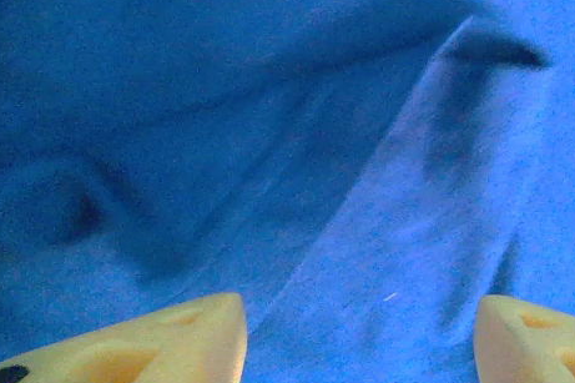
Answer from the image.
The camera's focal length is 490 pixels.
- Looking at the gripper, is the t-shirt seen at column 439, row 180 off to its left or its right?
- Right, as far as I can tell.
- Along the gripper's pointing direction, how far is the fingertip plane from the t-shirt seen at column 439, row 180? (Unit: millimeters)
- It's 72 mm.
